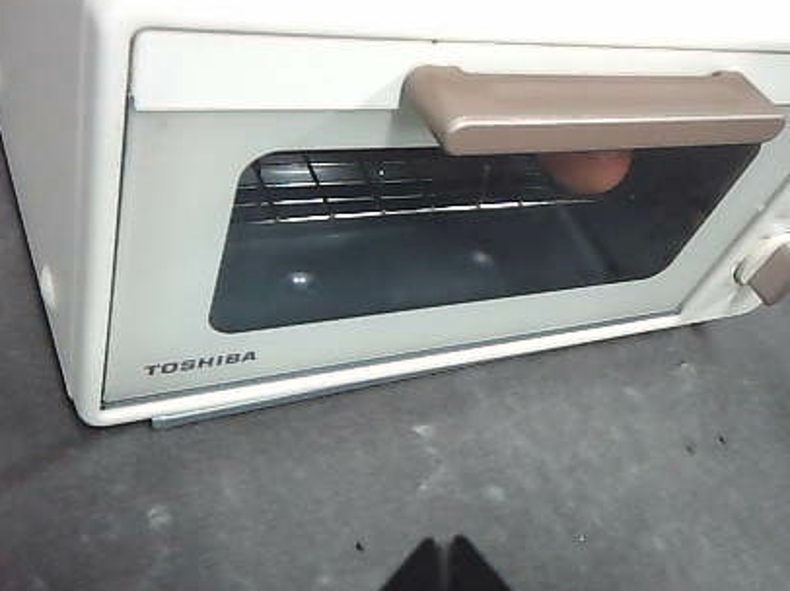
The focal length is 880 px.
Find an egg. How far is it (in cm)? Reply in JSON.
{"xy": [580, 172], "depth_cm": 31.9}
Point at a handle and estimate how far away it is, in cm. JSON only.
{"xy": [477, 113], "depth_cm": 24.4}
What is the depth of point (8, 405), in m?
0.350
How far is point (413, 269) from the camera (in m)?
0.450
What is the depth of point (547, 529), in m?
0.400
